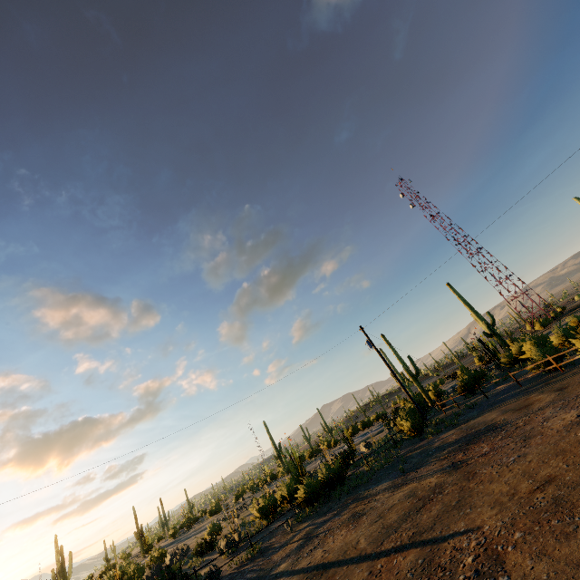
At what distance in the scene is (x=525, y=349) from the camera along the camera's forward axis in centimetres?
2258

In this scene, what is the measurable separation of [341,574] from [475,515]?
3860mm

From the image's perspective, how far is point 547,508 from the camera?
17.4ft

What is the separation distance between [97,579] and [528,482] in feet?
305

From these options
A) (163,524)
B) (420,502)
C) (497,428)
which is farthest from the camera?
(163,524)

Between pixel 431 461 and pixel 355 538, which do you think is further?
pixel 431 461

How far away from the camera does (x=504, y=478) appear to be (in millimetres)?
7406

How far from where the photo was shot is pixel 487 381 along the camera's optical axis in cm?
2586

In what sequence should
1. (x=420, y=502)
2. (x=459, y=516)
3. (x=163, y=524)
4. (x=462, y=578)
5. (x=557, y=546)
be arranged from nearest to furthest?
1. (x=557, y=546)
2. (x=462, y=578)
3. (x=459, y=516)
4. (x=420, y=502)
5. (x=163, y=524)

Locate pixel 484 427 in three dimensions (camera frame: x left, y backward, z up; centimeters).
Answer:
(-889, -1326, -628)

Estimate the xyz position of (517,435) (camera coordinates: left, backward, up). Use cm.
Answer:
(-766, -974, -489)

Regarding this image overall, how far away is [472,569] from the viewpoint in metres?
5.04

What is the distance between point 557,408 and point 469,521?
6.51 m

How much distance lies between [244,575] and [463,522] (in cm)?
1037

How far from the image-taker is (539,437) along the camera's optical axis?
8500mm

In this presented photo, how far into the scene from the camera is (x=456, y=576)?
5.11m

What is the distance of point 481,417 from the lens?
1541 centimetres

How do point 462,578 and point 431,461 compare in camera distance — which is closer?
point 462,578

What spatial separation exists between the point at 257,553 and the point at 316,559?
681 centimetres

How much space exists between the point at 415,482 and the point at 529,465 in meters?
5.13

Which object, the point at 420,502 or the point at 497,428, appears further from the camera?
the point at 497,428

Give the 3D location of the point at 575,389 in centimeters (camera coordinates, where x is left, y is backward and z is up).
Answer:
(-1113, -1133, -388)

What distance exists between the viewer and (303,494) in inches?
674
